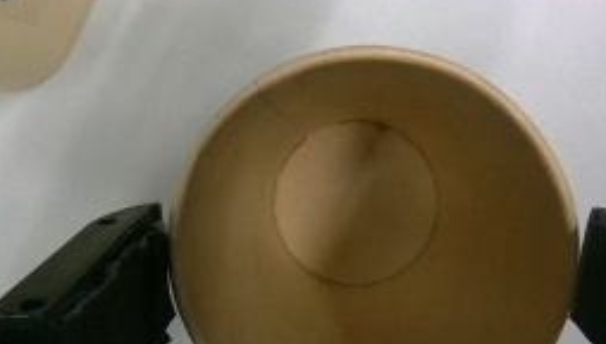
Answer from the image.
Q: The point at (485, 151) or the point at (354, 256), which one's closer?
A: point at (485, 151)
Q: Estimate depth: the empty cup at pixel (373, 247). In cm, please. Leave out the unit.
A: 16.5
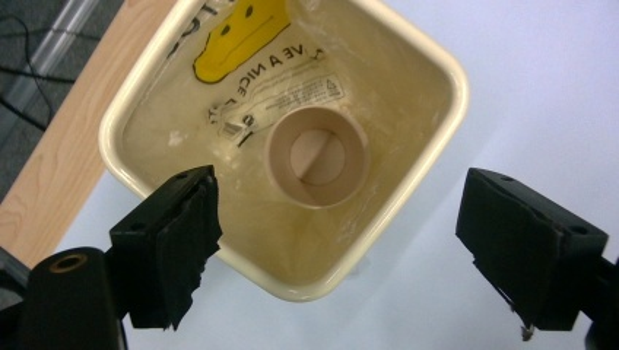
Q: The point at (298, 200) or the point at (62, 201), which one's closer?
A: point at (298, 200)
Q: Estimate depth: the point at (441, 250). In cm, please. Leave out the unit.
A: 30.3
